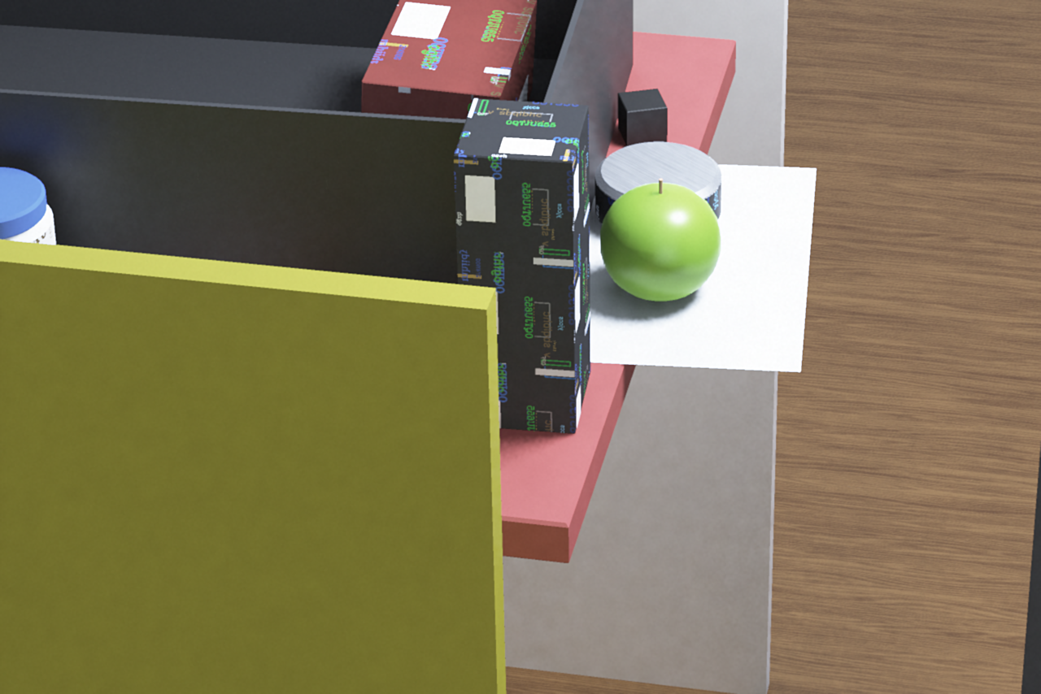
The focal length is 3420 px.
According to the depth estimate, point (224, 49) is 2.5 meters from the camera.
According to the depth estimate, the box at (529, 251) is 2.0 meters from the camera.
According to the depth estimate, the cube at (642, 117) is 2.4 meters from the camera.
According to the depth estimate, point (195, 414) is 1.7 meters from the camera.
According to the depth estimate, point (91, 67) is 2.5 meters from the camera.
